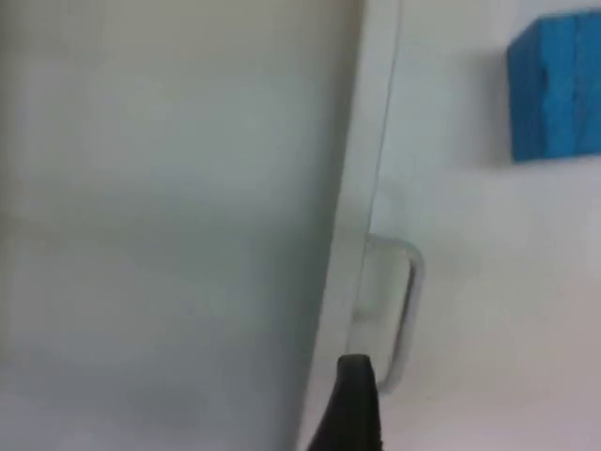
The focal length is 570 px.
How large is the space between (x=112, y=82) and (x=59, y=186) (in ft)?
0.183

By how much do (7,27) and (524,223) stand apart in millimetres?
240

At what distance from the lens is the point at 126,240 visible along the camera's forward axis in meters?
0.287

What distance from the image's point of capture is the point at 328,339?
0.684 feet

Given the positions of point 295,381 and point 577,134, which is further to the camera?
point 295,381

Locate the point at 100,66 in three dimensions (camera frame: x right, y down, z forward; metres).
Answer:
(-0.097, -0.081, 0.277)

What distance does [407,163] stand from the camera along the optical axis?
0.854 feet

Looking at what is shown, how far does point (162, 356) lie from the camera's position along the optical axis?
0.959ft

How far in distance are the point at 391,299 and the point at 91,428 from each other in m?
0.170

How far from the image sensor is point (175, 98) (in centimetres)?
27.4

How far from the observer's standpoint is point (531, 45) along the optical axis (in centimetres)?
20.4

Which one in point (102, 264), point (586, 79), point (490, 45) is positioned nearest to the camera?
point (586, 79)

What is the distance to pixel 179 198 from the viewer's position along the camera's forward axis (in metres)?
0.281

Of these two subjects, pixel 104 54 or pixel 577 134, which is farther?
pixel 104 54

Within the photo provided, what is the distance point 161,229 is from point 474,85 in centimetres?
16.0

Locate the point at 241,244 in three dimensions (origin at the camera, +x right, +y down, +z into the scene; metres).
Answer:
(-0.030, 0.004, 0.279)

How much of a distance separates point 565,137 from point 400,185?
0.081m

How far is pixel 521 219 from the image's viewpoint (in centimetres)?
25.6

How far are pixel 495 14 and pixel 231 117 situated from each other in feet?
0.404

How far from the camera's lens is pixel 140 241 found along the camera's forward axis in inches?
11.28

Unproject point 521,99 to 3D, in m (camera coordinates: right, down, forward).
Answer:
(0.084, -0.053, 0.224)

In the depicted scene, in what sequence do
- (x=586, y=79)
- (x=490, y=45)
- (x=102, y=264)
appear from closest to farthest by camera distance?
(x=586, y=79)
(x=490, y=45)
(x=102, y=264)
